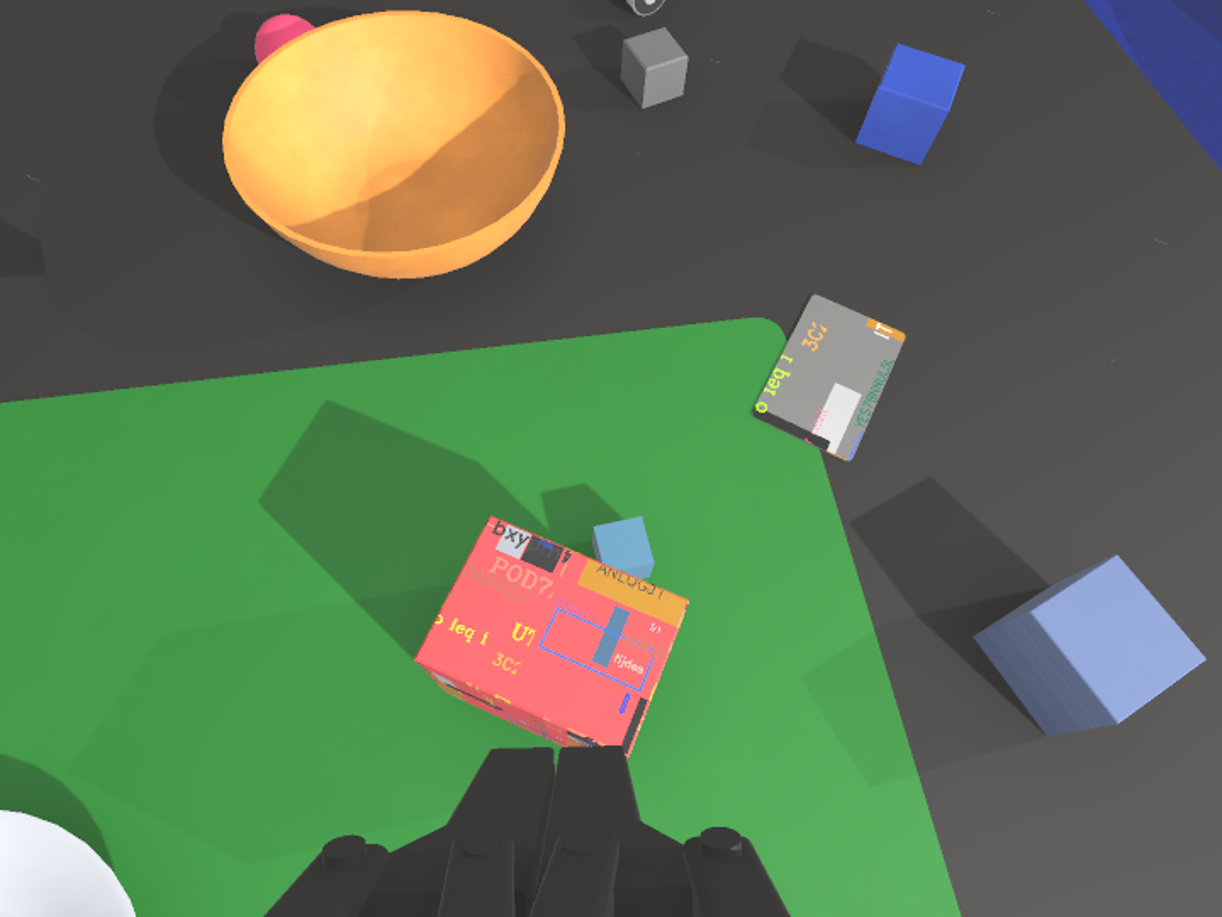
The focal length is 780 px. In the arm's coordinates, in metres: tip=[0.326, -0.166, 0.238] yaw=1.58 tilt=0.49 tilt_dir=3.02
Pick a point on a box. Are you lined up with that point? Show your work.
Box: at (552, 639)
Going straight down, the gripper lands at: (566, 809)
Error right in the picture ≈ -0.005 m
Error up in the picture ≈ 0.052 m
Picture right, in the arm's axes = (cos(yaw), sin(yaw)) = (cos(1.58), sin(1.58)) = (-0.009, 1.000)
Picture up, in the arm's axes = (-sin(yaw), cos(yaw)) = (-1.000, -0.009)
Move = error right * picture right + error up * picture up = -0.005 * (-0.009, 1.000) + 0.052 * (-1.000, -0.009) = (-0.052, -0.005) m
New position = tip + move = (0.326, -0.166) + (-0.052, -0.005) = (0.274, -0.171) m
Distance to move = sqrt((-0.052)^2 + (-0.005)^2) = 0.052 m
Lined up (within 0.02 m)? 0.052 >= 0.02, so no
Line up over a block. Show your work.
Block: at (623, 547)
Going straight down, the gripper lands at: (566, 809)
Error right in the picture ≈ 0.025 m
Error up in the picture ≈ 0.103 m
Picture right, in the arm's axes = (cos(yaw), sin(yaw)) = (cos(1.58), sin(1.58)) = (-0.009, 1.000)
Picture up, in the arm's axes = (-sin(yaw), cos(yaw)) = (-1.000, -0.009)
Move = error right * picture right + error up * picture up = 0.025 * (-0.009, 1.000) + 0.103 * (-1.000, -0.009) = (-0.103, 0.024) m
New position = tip + move = (0.326, -0.166) + (-0.103, 0.024) = (0.223, -0.142) m
Distance to move = sqrt((-0.103)^2 + 0.024^2) = 0.106 m
Lined up to begin with (within 0.02 m)? 0.106 >= 0.02, so no
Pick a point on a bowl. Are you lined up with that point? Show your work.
Bowl: at (396, 141)
Going straight down, the gripper lands at: (566, 809)
Error right in the picture ≈ -0.099 m
Error up in the picture ≈ 0.352 m
Picture right, in the arm's axes = (cos(yaw), sin(yaw)) = (cos(1.58), sin(1.58)) = (-0.009, 1.000)
Picture up, in the arm's axes = (-sin(yaw), cos(yaw)) = (-1.000, -0.009)
Move = error right * picture right + error up * picture up = -0.099 * (-0.009, 1.000) + 0.352 * (-1.000, -0.009) = (-0.351, -0.102) m
New position = tip + move = (0.326, -0.166) + (-0.351, -0.102) = (-0.025, -0.268) m
Distance to move = sqrt((-0.351)^2 + (-0.102)^2) = 0.366 m
Lined up (within 0.02 m)? 0.366 >= 0.02, so no
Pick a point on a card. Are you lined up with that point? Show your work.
Card: at (830, 377)
Going straight down, the gripper lands at: (566, 809)
Error right in the picture ≈ 0.136 m
Error up in the picture ≈ 0.201 m
Picture right, in the arm's axes = (cos(yaw), sin(yaw)) = (cos(1.58), sin(1.58)) = (-0.009, 1.000)
Picture up, in the arm's axes = (-sin(yaw), cos(yaw)) = (-1.000, -0.009)
Move = error right * picture right + error up * picture up = 0.136 * (-0.009, 1.000) + 0.201 * (-1.000, -0.009) = (-0.202, 0.134) m
New position = tip + move = (0.326, -0.166) + (-0.202, 0.134) = (0.124, -0.032) m
Distance to move = sqrt((-0.202)^2 + 0.134^2) = 0.242 m
Lined up (within 0.02 m)? 0.242 >= 0.02, so no
